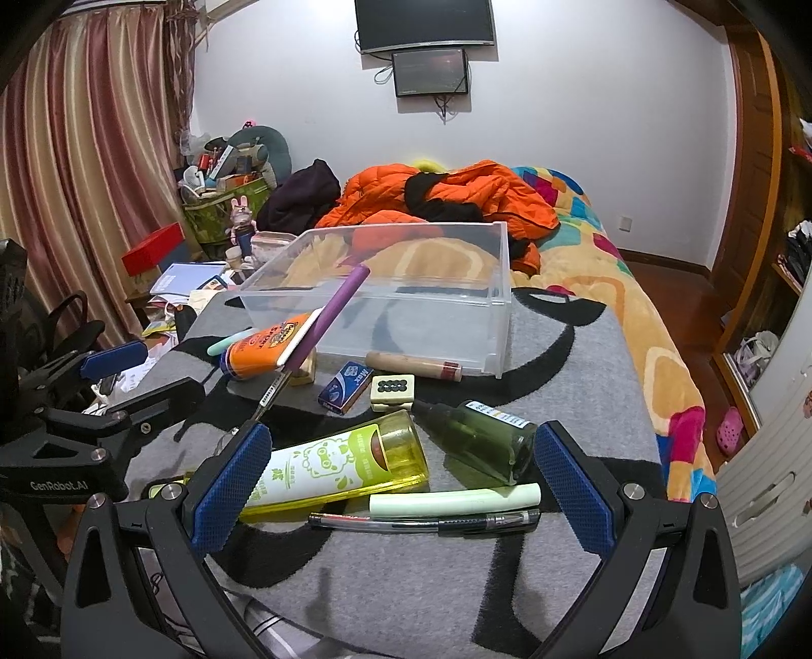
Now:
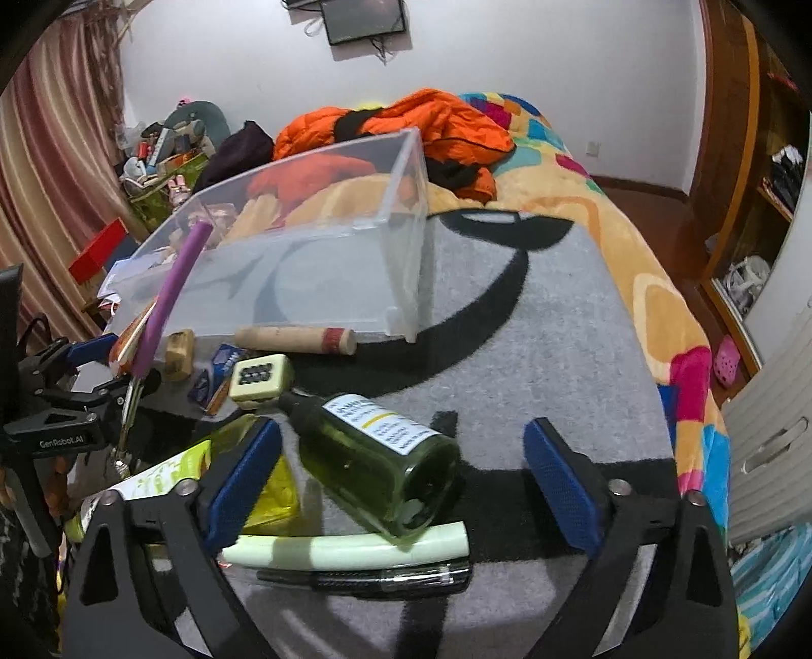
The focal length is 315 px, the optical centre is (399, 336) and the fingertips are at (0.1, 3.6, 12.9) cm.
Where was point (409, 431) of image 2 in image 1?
[519, 419]
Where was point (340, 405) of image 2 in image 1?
[475, 405]
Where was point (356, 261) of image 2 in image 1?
[462, 320]
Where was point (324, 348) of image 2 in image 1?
[442, 375]
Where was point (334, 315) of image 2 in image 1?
[443, 354]
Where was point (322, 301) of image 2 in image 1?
[431, 343]
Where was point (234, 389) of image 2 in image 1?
[373, 394]
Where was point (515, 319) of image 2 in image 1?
[564, 370]
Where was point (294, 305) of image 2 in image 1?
[406, 342]
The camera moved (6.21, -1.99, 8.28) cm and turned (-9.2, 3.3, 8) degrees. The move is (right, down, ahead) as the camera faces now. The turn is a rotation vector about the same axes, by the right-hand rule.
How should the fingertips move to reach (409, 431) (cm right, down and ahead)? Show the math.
Match in image 1: (519, 419)
Lens distortion: too large to triangulate
Depth ≈ 10.0 cm
Right of the camera = (x - centre x) * depth / focal length = (409 - 399) * 10.0 / 315 = 0.3 cm
Down from the camera = (y - centre y) * depth / focal length = (431 - 336) * 10.0 / 315 = 3.0 cm
Offset = (right, down, depth) - fingertips = (0.3, 3.0, 10.0) - (0.1, 3.6, 12.9) = (0.2, -0.6, -2.9) cm
Is that point where the fingertips would close? maybe
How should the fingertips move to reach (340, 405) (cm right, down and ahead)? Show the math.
Match in image 1: (475, 405)
Lens distortion: small
With the camera's turn undone = (475, 405) rotated by (9.2, -3.3, -8) degrees = (460, 343)
Disparity in x = 460 - 340 = 120 px
Pixels from centre = 460 - 399 = 61 px
Depth = (focal length * move right - pixels from centre * move ahead) / disparity = (315 * 6.21 - 61 * 8.28) / 120 = (1956.15 - 505.08) / 120 = 1451.07 / 120 = 12.1 cm
Right of the camera ≈ -2.4 cm
Down from the camera ≈ 2.8 cm
Offset = (right, down, depth) - fingertips = (-2.4, 2.8, 12.1) - (0.1, 3.6, 12.9) = (-2.5, -0.8, -0.8) cm
Is that point where the fingertips would close? maybe
